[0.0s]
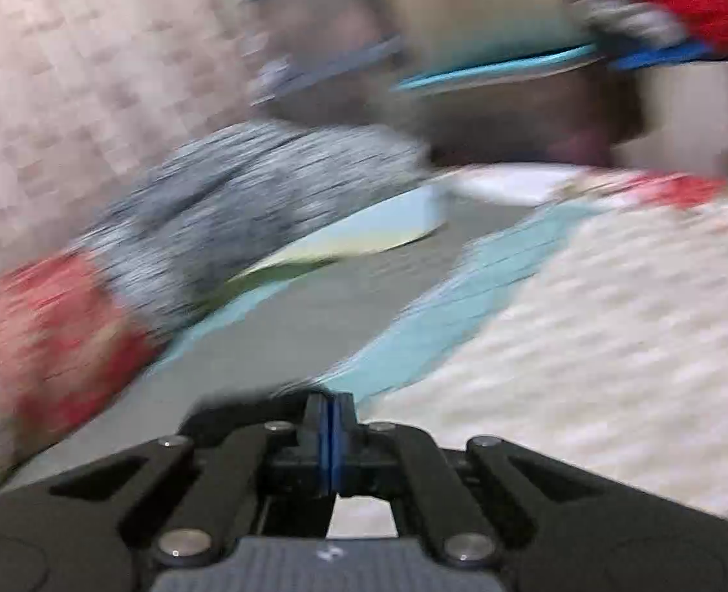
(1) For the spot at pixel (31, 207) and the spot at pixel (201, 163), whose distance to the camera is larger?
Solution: The spot at pixel (31, 207)
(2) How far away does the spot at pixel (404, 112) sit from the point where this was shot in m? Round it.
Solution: 0.83 m
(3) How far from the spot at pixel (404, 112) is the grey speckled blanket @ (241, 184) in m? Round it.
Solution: 0.33 m
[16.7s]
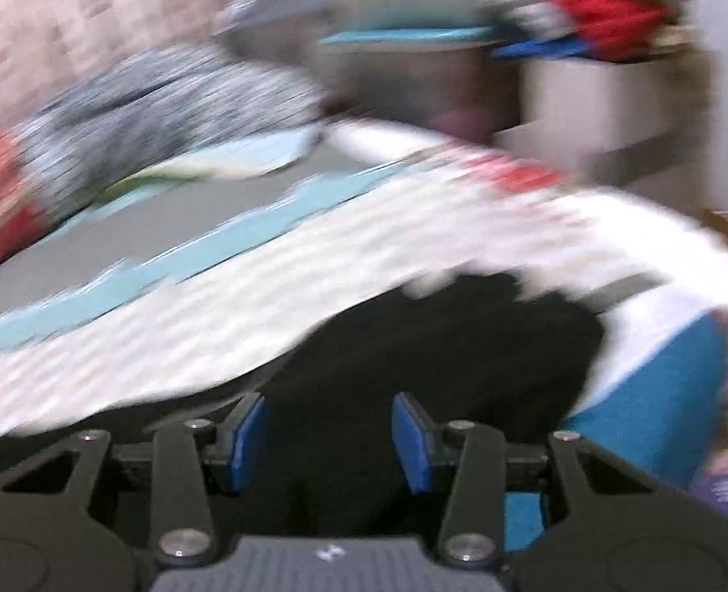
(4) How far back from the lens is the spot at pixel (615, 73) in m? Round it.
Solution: 0.47 m
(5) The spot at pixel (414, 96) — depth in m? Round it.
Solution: 0.71 m
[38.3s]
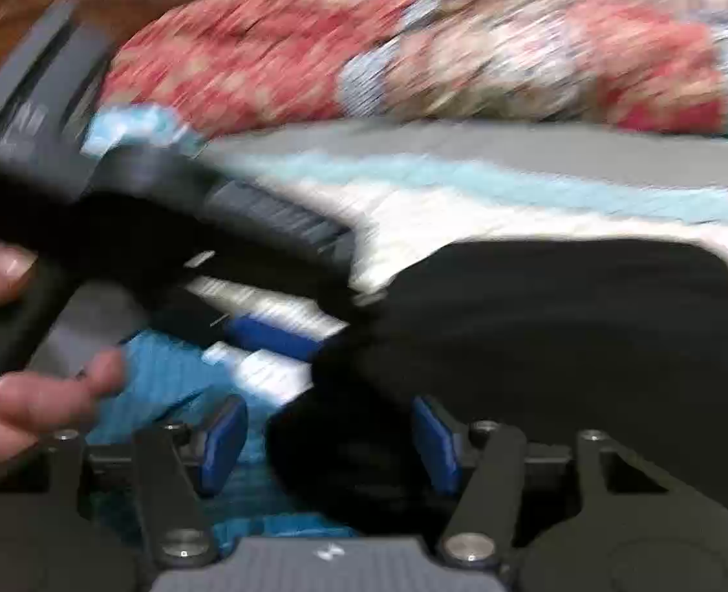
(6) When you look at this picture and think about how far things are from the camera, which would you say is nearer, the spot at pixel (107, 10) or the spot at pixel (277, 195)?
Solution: The spot at pixel (277, 195)
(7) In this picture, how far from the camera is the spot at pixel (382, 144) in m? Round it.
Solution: 0.68 m
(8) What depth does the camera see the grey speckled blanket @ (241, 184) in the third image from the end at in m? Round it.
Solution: 0.74 m
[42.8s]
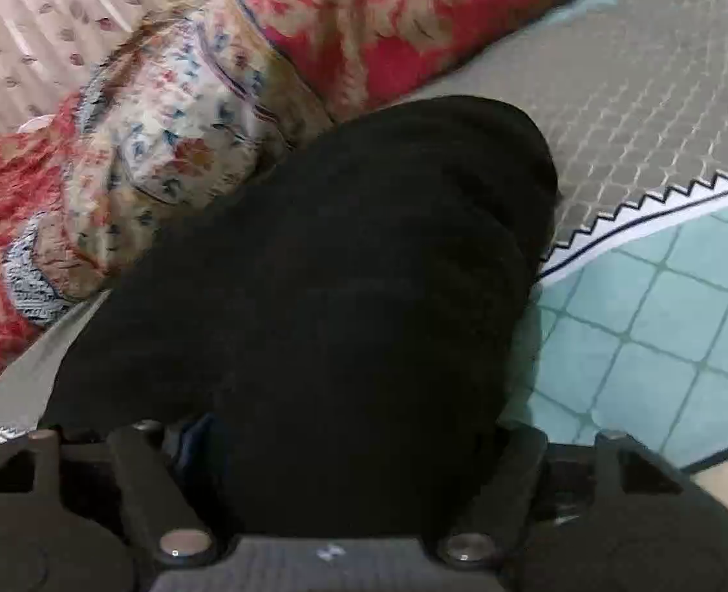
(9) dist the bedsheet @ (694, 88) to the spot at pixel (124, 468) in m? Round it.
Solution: 0.25 m
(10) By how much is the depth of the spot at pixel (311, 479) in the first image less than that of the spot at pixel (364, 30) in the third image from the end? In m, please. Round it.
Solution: 0.65 m
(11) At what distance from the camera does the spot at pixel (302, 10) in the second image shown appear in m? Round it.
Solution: 0.89 m
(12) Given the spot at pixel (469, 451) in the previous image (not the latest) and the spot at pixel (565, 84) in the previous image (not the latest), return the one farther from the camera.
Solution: The spot at pixel (565, 84) in the previous image (not the latest)
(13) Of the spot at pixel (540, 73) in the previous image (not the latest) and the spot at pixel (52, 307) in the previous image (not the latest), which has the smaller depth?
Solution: The spot at pixel (52, 307) in the previous image (not the latest)
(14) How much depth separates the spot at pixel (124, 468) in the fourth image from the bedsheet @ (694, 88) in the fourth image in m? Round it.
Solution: 0.10 m
